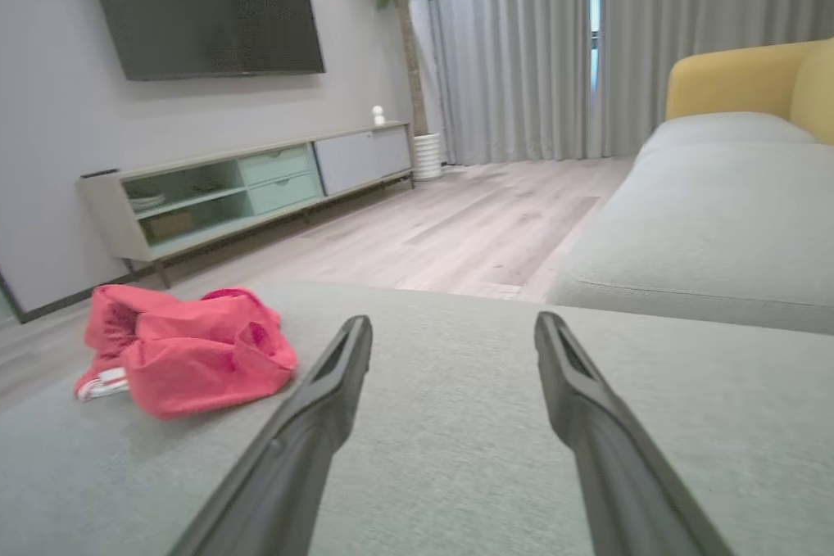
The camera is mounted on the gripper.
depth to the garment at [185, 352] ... 30.4 centimetres
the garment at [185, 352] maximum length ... 18.1 centimetres
